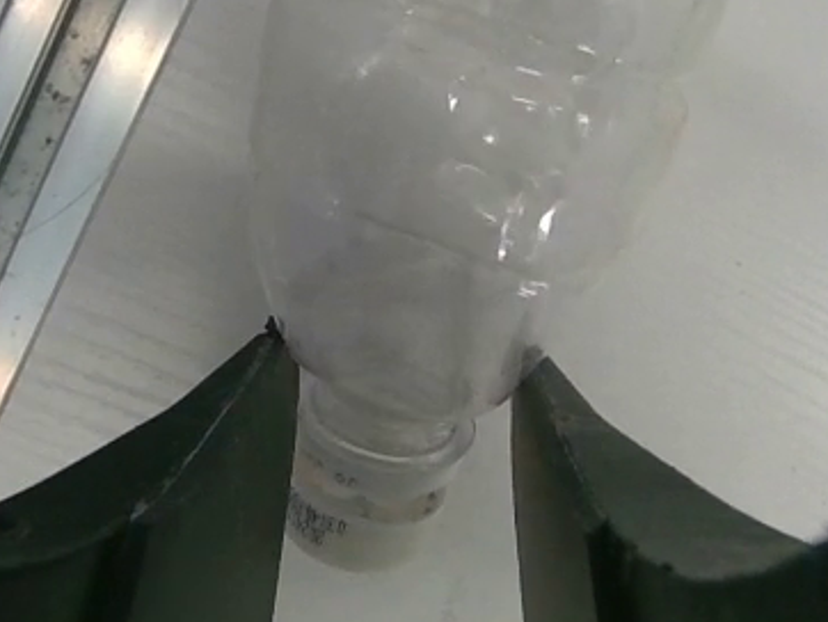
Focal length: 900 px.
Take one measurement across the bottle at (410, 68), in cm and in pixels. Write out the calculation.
Real span ≈ 7.6 cm
Edge pixels: (269, 17), (667, 162)
Span in pixels = sqrt((667 - 269)^2 + (162 - 17)^2) = 424 px
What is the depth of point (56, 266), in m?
0.16
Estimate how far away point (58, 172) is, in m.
0.16
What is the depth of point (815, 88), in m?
0.17
